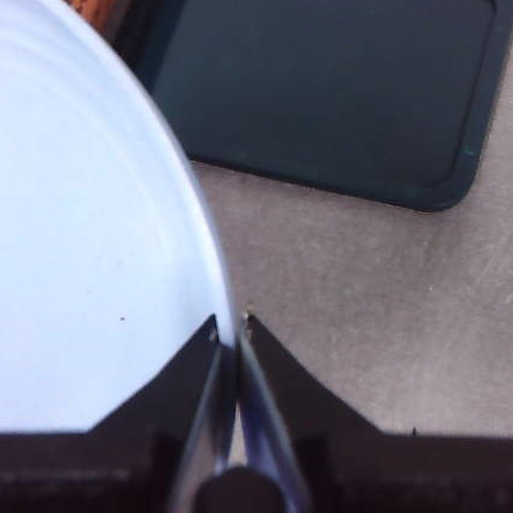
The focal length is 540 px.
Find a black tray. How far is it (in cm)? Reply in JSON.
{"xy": [326, 76], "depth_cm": 36.0}
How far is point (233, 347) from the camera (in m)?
0.117
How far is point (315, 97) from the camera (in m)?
0.357
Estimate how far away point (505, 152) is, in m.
0.319
